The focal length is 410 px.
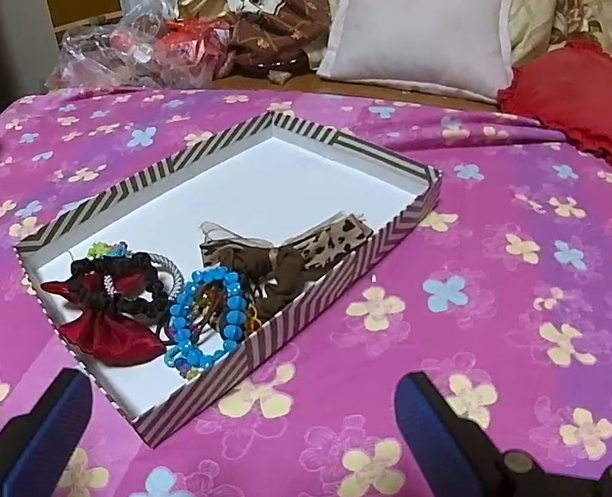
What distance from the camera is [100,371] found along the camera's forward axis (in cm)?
24.1

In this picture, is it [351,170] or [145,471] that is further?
[351,170]

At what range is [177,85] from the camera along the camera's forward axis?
2.533ft

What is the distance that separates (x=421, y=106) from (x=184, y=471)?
561 mm

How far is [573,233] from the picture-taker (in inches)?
13.99

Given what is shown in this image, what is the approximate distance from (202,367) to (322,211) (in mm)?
189

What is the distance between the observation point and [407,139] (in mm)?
461

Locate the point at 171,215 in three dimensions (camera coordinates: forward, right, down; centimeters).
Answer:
(37.3, -12.6, -3.2)

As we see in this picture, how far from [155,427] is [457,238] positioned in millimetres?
284

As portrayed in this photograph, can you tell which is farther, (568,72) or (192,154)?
(568,72)

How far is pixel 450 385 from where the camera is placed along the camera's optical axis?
0.24 m

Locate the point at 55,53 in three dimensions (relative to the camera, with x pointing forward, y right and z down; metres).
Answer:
(1.199, -0.900, -0.747)

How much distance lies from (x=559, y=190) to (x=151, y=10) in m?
0.95

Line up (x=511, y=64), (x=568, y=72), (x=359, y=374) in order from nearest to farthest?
(x=359, y=374) < (x=568, y=72) < (x=511, y=64)

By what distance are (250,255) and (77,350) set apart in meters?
0.14

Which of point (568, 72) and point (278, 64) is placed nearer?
point (568, 72)

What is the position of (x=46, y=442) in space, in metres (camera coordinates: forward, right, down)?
(0.068, -0.054, 0.042)

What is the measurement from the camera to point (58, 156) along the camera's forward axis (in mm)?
514

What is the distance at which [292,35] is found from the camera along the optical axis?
0.78m

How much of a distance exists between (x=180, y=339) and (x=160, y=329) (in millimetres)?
30

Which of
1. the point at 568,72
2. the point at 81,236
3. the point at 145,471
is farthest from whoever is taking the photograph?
the point at 568,72

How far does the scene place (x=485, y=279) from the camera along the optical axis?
309 mm

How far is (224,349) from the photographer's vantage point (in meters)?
0.24
